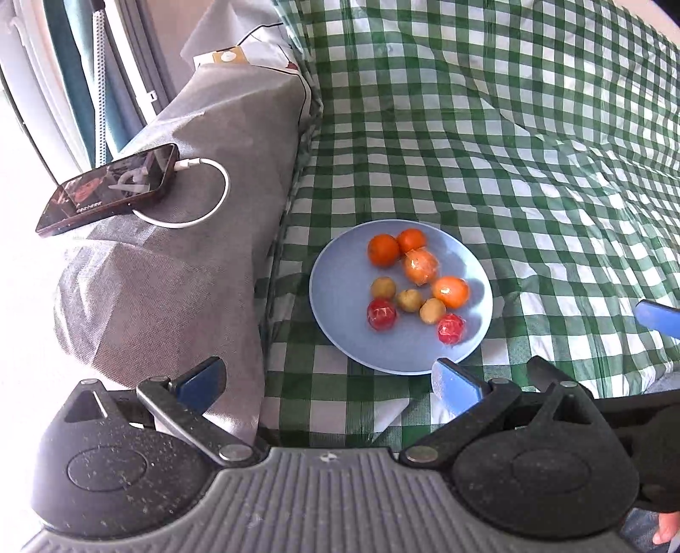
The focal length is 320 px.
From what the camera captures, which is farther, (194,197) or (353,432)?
(353,432)

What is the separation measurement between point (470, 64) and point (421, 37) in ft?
0.373

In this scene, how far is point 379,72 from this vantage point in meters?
0.514

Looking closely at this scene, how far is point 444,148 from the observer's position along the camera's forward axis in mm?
502

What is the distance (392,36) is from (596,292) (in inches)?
21.66

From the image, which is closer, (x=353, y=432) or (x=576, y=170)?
(x=353, y=432)

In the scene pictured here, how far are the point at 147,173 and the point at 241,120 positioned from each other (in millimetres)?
143

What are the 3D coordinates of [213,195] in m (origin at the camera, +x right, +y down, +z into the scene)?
(-0.097, -0.073, 0.244)

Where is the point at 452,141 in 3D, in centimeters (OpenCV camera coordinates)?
(22.5, -26.4, 51.2)

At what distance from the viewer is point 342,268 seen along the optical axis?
0.347 metres

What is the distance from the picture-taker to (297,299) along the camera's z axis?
338 mm

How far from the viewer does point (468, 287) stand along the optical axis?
0.310m

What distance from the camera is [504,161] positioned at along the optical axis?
19.02 inches

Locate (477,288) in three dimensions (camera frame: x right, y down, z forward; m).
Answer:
(0.160, 0.005, 0.321)

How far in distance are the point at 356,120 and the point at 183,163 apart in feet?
1.424

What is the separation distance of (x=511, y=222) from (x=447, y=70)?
13.03 inches

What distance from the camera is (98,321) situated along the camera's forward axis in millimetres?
168

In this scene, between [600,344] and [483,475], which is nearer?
[483,475]

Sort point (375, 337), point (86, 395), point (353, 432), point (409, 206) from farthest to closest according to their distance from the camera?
point (409, 206)
point (375, 337)
point (353, 432)
point (86, 395)

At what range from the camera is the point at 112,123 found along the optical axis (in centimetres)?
55.8

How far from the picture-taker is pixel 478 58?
18.36 inches

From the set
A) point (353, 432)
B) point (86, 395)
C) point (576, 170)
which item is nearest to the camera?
point (86, 395)

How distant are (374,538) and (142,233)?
0.242m
